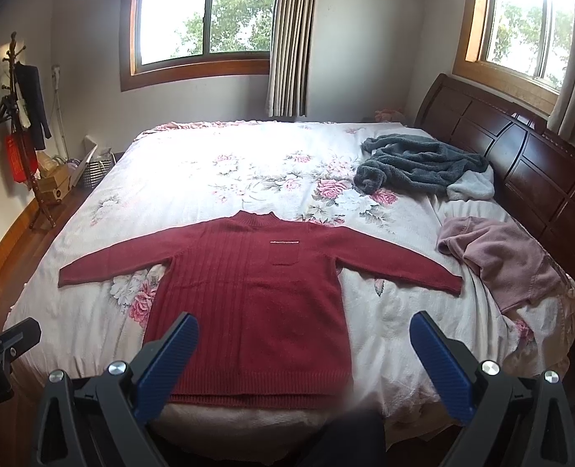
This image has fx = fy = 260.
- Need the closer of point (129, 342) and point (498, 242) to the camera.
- Looks like point (129, 342).
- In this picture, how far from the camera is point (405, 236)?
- 810 millimeters.
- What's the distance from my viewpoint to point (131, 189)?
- Estimated at 1024 millimeters.
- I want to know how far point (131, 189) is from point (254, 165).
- Just about 605 millimeters.
